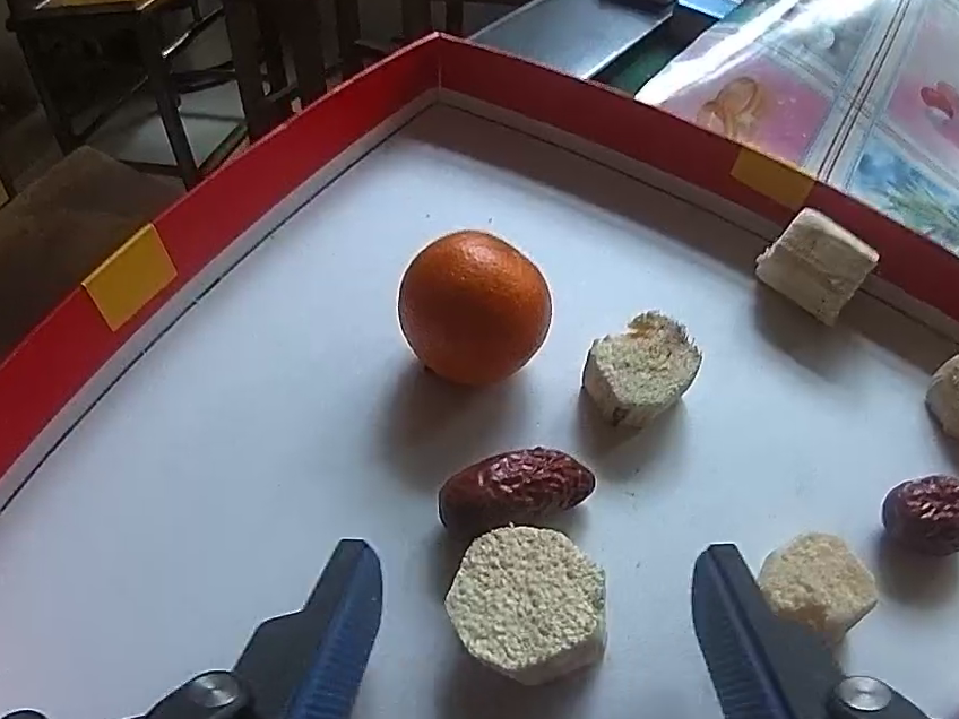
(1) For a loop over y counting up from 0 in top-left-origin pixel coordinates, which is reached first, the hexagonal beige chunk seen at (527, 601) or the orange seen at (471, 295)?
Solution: The orange.
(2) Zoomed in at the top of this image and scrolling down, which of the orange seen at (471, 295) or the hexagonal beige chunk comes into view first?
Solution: The orange.
